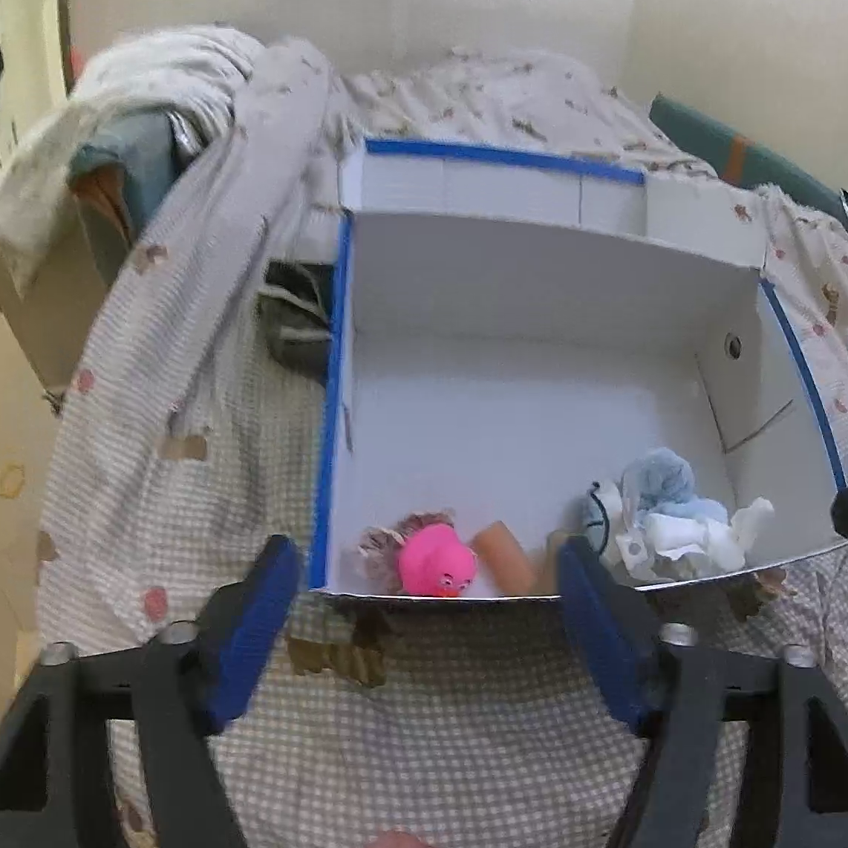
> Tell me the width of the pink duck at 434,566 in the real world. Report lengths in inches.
1.8
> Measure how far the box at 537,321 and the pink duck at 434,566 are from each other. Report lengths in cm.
21.9
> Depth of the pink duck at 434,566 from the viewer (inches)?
9.7
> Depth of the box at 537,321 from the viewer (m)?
0.366
